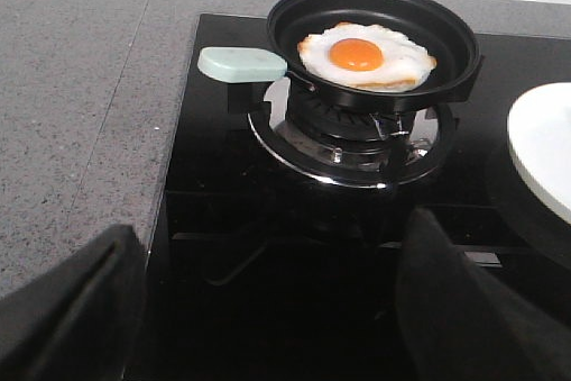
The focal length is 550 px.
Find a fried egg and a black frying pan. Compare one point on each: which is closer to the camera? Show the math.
Fried egg: at (373, 57), depth ≈ 42.1 cm
Black frying pan: at (309, 10), depth ≈ 47.5 cm
Comparison: 42.1 < 47.5
Answer: fried egg
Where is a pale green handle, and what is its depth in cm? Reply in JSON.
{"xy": [231, 65], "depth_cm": 32.7}
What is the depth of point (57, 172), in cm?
41.0
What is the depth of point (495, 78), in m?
0.56
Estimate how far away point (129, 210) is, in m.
0.39
